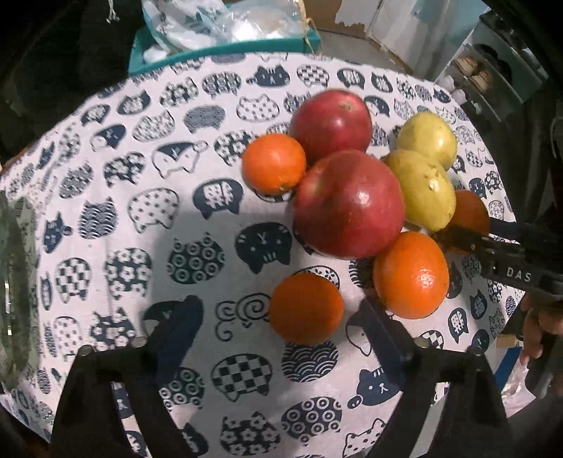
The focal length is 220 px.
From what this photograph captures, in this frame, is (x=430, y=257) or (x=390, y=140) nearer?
(x=430, y=257)

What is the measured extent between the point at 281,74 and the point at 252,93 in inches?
1.78

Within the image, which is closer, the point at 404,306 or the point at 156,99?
the point at 404,306

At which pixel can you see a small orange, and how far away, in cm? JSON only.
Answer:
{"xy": [305, 308], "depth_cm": 11.2}

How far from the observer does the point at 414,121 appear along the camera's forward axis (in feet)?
0.537

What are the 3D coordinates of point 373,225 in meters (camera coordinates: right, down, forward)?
(0.049, -0.006, 0.106)

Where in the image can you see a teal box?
(225, 46)

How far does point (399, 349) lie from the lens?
2.60 inches

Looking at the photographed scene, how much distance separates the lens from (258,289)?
0.146m

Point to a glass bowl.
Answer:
(14,299)

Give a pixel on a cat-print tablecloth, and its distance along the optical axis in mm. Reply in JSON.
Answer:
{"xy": [148, 211], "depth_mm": 142}

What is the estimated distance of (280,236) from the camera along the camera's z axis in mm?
161

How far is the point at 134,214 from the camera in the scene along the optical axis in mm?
138

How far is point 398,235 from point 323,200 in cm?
5.7

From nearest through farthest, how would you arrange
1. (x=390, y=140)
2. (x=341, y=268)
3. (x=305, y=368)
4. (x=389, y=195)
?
(x=389, y=195) < (x=305, y=368) < (x=341, y=268) < (x=390, y=140)

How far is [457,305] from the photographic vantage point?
0.508 ft

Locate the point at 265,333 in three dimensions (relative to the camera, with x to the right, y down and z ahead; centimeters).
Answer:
(-1.0, 6.5, 13.7)

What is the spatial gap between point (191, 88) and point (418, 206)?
240mm

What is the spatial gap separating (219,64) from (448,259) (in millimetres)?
323

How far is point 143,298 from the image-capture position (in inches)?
4.90

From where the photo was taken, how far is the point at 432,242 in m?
0.126
